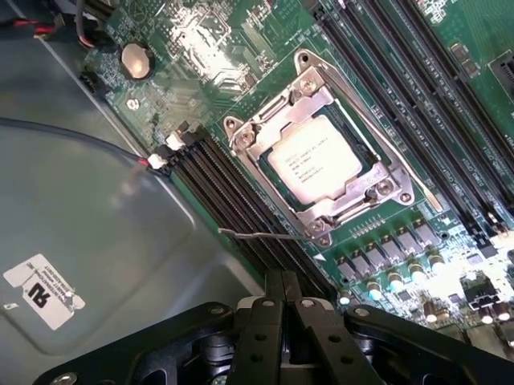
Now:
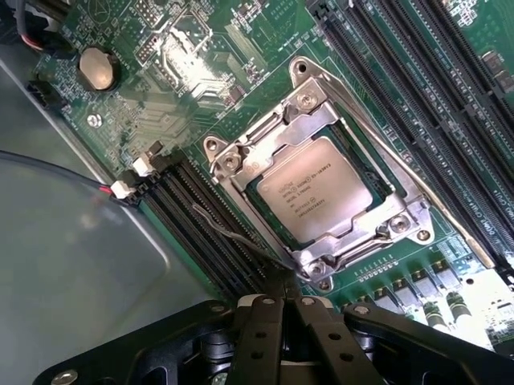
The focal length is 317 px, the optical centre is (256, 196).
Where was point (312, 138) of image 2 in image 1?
[312, 116]
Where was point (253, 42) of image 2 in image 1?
[264, 37]
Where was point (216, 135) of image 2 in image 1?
[234, 116]
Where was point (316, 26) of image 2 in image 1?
[316, 24]
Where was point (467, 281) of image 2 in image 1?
[442, 235]
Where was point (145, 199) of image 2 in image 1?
[175, 170]
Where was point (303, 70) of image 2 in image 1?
[306, 60]
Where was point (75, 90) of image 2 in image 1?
[117, 78]
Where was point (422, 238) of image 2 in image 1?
[404, 200]
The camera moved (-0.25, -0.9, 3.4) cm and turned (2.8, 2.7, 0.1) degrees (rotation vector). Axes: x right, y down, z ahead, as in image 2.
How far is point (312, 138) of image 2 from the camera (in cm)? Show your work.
Match in image 1: (312, 116)
Lens distortion: small
Corrected for the turn = (312, 116) rotated by (-2.8, -2.7, -0.1) degrees = (296, 133)
Disparity in x = 296 − 312 = -16 px
Pixels from centre = 296 − 256 = 40 px
Depth = (focal length × move right − pixels from centre × move ahead) / disparity = (317 × (-0.25) − 40 × 3.4) / (-16) = (-79.25 − 136) / (-16) = -215.25 / (-16) = 13.5 cm
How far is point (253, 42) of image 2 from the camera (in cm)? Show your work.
Match in image 1: (264, 37)
Lens distortion: small
Corrected for the turn = (264, 37) rotated by (-2.8, -2.7, -0.1) degrees = (249, 56)
Disparity in y = 56 − 42 = 14 px
Pixels from centre = 56 − 196 = -140 px
Depth = (focal length × move down − pixels from centre × move ahead) / disparity = (317 × (-0.9) − (-140) × 3.4) / 14 = (-285.3 − (-476)) / 14 = 190.7 / 14 = 13.6 cm
